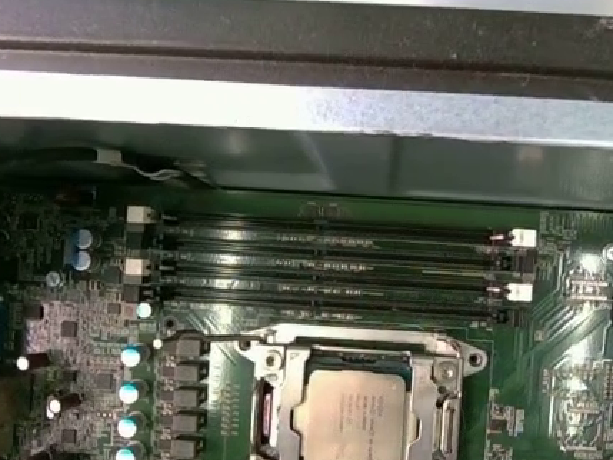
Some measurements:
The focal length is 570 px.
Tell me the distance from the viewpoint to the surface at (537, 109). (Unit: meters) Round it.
0.08
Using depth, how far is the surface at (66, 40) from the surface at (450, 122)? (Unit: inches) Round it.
2
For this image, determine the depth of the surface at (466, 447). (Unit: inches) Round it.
9
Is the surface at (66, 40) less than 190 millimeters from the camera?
Yes
